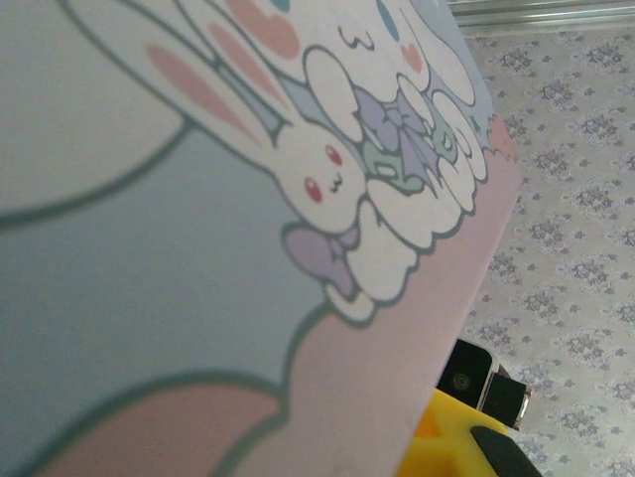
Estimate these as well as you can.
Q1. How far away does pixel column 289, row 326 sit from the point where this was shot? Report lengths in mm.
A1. 56

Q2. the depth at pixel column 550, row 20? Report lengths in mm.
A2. 628

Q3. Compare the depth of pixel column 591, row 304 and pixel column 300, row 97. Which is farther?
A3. pixel column 591, row 304

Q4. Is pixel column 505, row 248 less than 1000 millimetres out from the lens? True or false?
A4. True

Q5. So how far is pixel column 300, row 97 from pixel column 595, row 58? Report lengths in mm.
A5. 763

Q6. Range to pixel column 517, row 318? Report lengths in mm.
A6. 629

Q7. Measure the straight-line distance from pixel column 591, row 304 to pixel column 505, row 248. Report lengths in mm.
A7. 150

